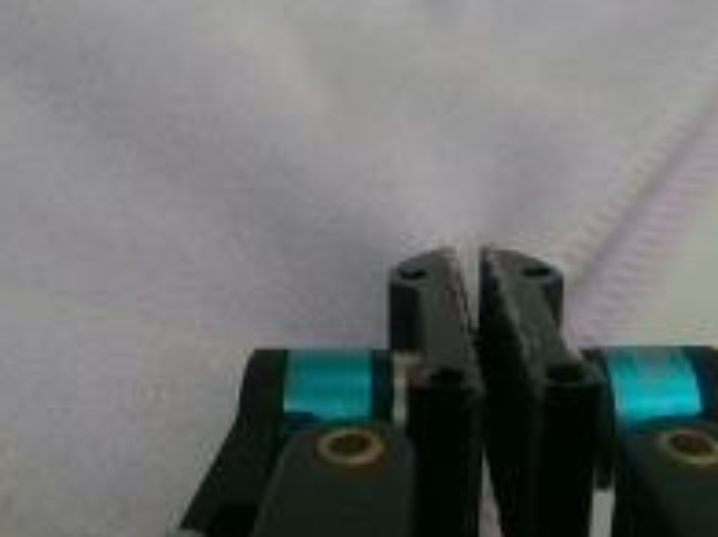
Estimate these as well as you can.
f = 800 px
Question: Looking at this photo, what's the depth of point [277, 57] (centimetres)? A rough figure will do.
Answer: 15 cm

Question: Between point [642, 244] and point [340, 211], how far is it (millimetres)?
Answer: 50 mm

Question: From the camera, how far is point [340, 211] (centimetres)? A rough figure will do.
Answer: 12 cm

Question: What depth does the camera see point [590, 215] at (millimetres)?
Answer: 133 mm

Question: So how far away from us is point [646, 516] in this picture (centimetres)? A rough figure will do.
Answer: 6 cm

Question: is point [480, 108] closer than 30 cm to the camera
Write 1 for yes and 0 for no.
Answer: 1

